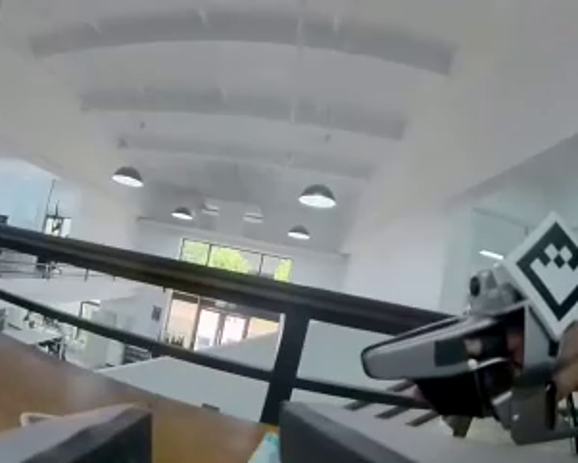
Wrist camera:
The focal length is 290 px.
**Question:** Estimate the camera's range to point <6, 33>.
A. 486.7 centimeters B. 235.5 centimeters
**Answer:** B

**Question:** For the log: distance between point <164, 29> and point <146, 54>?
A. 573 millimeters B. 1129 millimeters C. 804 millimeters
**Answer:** A

